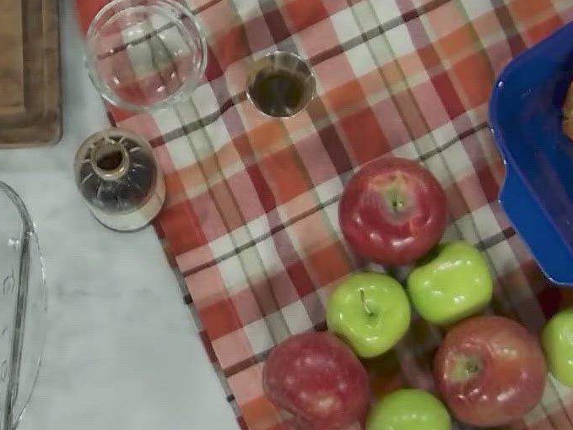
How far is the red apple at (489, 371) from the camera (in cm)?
103.7
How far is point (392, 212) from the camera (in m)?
1.041
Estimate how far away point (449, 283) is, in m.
1.054
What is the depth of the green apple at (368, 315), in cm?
104.9
